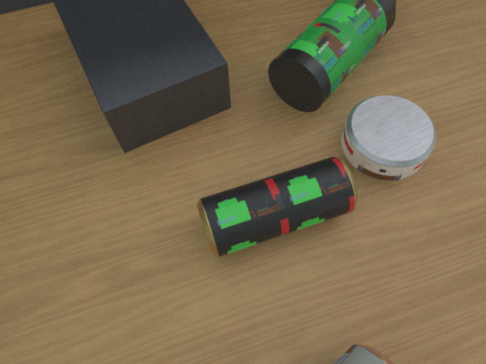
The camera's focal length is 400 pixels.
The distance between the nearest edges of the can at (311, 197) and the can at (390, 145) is 2.5 centimetres.
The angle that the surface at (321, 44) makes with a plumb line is 82 deg.
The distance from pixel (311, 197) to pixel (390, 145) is 10.1 centimetres.
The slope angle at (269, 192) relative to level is 5 deg.
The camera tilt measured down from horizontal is 62 deg.
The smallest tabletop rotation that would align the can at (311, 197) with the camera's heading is 73 deg.
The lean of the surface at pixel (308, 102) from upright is 0 deg.
